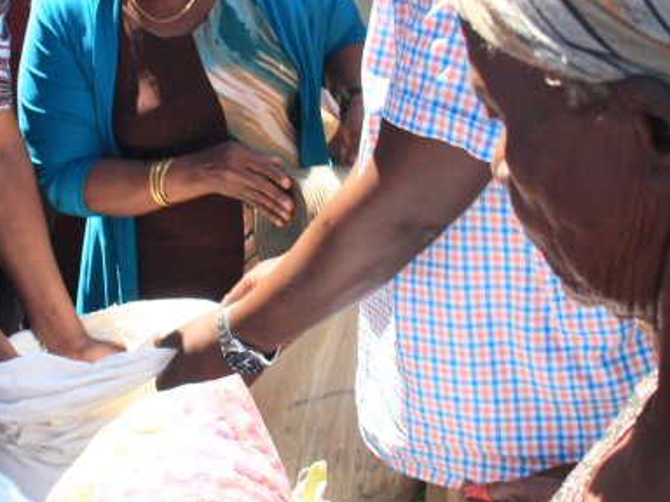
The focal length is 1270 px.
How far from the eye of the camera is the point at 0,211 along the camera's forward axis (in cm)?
287

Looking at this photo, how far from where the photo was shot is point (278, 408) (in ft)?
9.31

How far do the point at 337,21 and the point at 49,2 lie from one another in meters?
0.74

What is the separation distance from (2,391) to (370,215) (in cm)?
90

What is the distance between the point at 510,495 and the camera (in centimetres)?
212

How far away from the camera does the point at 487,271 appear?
207cm

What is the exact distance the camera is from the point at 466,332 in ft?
6.84

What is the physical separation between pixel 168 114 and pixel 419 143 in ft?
4.04

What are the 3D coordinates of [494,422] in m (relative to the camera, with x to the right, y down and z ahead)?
(0.26, 0.28, 2.10)

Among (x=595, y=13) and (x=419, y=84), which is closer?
(x=595, y=13)

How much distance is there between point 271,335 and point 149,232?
3.44ft

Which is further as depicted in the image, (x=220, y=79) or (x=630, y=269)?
(x=220, y=79)

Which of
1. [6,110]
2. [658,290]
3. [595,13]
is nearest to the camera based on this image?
[595,13]

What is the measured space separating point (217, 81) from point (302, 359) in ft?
2.39

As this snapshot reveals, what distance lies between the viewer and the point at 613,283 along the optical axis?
4.43ft

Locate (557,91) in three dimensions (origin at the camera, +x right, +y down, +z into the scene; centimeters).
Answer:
(21, -15, 124)

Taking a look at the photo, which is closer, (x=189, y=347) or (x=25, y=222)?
(x=189, y=347)

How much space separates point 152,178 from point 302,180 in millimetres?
361

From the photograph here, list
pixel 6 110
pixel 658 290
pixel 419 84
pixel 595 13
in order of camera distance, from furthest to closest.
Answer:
pixel 6 110 > pixel 419 84 > pixel 658 290 > pixel 595 13

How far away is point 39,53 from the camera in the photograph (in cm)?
306

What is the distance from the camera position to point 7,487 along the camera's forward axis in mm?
713

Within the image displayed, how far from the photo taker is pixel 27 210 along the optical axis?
9.52ft

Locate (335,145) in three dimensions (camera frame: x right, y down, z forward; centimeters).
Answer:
(0, -28, 337)
